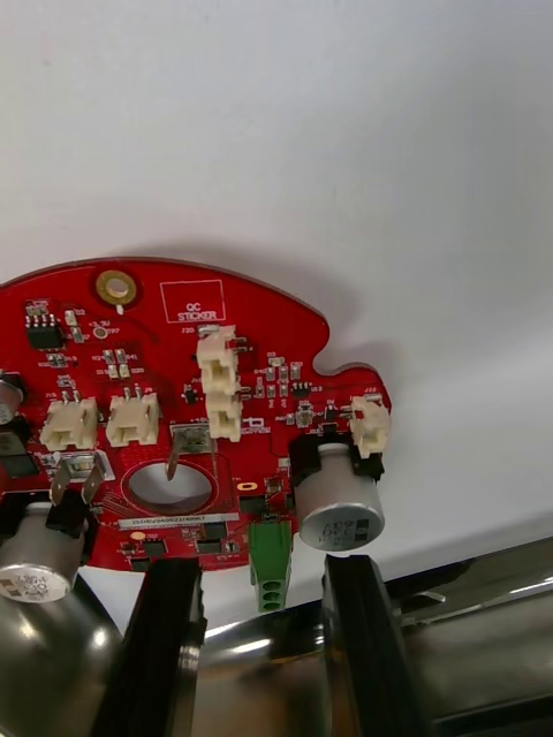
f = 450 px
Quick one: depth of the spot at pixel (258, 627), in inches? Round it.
5 inches or so.
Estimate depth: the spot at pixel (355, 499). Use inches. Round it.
That's 3 inches.
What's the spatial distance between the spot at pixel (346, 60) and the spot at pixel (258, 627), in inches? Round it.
About 6 inches, straight-line.
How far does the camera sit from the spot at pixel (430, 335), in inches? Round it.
Depth: 4 inches.
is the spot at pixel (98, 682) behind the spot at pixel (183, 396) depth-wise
yes
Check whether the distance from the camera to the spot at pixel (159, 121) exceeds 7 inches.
no
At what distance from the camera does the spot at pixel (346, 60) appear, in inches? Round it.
About 3 inches.
